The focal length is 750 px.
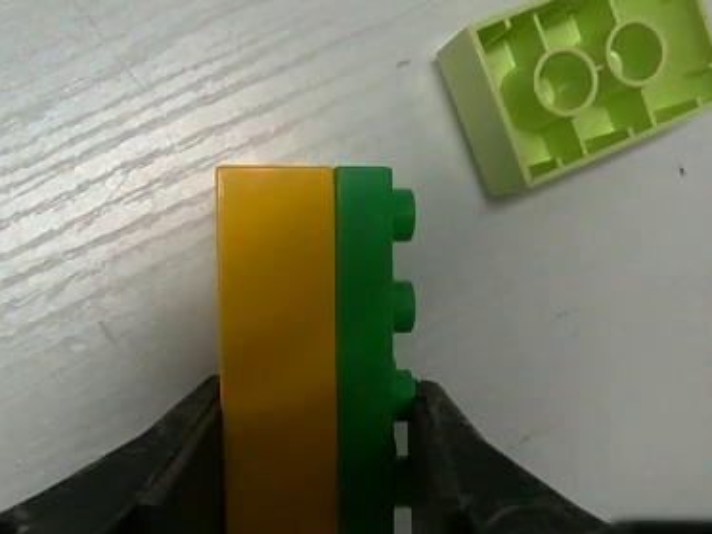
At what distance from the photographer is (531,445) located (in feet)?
0.545

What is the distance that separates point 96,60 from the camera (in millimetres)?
147

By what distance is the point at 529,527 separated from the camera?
0.075 m

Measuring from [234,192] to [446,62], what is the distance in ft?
0.183

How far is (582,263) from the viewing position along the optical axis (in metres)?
0.168

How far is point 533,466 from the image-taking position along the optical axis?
0.166m

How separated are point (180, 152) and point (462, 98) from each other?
0.187ft

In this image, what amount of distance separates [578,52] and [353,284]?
63mm

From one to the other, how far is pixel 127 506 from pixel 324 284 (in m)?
0.053

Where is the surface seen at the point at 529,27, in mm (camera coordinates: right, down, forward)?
(33, -45, 145)

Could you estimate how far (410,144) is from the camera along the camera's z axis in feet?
0.524

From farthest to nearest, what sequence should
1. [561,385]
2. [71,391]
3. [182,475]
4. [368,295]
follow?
1. [561,385]
2. [71,391]
3. [368,295]
4. [182,475]

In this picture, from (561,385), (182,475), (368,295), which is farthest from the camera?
(561,385)

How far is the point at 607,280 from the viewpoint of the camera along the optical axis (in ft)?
0.555

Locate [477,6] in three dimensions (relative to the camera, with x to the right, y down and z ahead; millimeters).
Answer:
(26, -55, 162)

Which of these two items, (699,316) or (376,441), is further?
(699,316)

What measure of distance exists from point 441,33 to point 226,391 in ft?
0.289

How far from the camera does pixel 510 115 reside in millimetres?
149

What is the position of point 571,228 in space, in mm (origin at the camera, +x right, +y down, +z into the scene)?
(48, -8, 167)

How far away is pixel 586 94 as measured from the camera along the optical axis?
145 millimetres

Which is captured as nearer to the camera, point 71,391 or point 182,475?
point 182,475

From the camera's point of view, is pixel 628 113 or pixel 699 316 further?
pixel 699 316
